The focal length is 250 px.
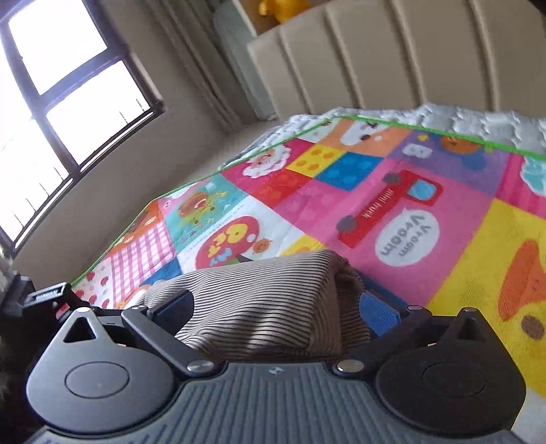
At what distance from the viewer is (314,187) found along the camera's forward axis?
1.384 ft

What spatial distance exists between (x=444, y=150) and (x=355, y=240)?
0.221 m

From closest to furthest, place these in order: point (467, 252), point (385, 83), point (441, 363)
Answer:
point (441, 363) → point (467, 252) → point (385, 83)

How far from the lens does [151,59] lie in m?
1.135

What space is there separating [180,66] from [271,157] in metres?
1.218

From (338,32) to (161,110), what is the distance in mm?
1225

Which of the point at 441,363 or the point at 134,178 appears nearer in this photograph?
the point at 441,363

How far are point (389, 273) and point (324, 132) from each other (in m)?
0.410

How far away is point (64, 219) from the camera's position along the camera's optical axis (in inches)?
42.24

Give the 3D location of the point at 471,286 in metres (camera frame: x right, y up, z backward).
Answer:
(0.189, -0.051, -0.187)

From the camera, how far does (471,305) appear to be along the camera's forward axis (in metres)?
0.175

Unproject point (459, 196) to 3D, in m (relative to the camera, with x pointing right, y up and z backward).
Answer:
(0.234, 0.045, -0.260)

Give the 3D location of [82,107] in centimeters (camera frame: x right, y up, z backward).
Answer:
(-110.1, 71.7, -100.6)

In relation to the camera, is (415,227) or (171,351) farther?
(415,227)

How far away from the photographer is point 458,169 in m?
0.286

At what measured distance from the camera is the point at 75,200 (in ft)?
3.600

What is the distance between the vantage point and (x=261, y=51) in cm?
68.8

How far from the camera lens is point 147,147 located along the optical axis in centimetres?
129.4

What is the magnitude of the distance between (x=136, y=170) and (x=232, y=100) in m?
0.736

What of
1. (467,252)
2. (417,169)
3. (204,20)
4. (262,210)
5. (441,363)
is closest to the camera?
(441,363)

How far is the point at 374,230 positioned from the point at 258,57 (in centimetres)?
74.9

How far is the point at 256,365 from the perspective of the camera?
0.190 feet
